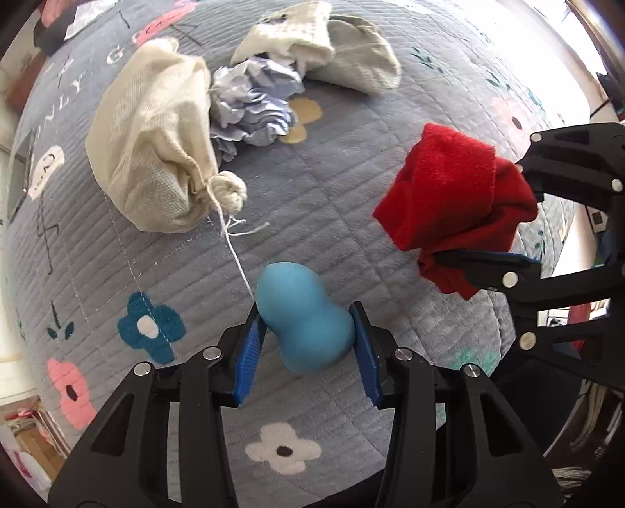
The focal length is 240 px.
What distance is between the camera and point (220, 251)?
144 millimetres

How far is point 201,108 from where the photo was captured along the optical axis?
9.3cm

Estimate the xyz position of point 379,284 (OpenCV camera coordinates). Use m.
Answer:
(0.047, 0.023, 0.148)

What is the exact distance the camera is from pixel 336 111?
15.8cm

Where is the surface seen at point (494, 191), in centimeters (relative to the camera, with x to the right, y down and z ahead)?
(8.3, -2.5, 8.0)

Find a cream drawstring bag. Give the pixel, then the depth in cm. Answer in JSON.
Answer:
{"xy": [156, 141], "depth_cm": 8.6}

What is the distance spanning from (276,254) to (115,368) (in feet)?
0.53

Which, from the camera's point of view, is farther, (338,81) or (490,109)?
(490,109)

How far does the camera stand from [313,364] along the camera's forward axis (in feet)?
0.31

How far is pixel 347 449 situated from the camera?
13.1 centimetres

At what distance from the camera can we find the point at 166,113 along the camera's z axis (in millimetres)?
83

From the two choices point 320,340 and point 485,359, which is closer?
point 320,340

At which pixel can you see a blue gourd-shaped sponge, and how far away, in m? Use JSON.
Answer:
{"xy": [303, 317], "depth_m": 0.100}

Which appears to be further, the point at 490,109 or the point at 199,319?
the point at 490,109

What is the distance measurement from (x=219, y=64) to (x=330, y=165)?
14.8 cm

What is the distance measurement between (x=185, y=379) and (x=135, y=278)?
0.376 feet

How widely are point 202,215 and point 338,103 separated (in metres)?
0.13

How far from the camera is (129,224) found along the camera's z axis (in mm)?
142

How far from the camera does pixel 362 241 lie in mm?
150
